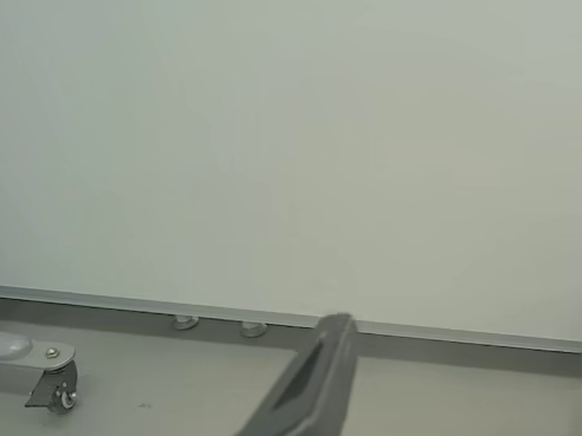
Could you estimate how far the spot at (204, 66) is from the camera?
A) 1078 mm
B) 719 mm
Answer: B)
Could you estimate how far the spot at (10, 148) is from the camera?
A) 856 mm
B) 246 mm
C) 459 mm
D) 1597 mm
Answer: A)
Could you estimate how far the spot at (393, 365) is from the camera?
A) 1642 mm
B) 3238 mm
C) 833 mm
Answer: C)
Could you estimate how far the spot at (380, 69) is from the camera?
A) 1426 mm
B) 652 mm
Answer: B)
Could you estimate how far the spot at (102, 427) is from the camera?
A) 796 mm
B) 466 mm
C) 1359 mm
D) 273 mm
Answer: A)
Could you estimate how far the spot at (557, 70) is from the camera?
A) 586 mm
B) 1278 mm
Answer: A)
